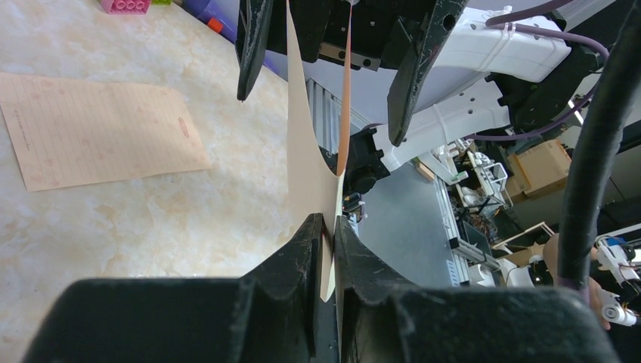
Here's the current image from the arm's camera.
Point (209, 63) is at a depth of 58.1 centimetres.
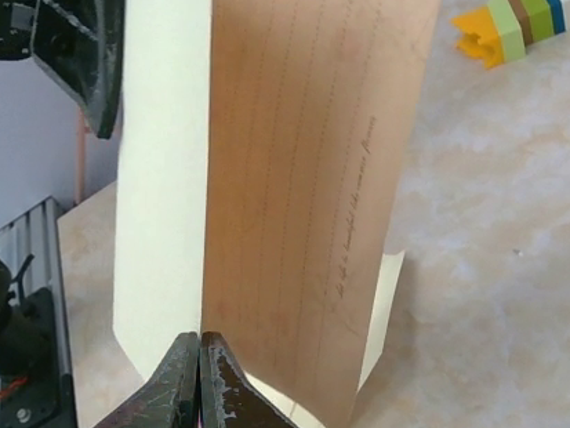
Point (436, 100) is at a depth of 63.3 centimetres.
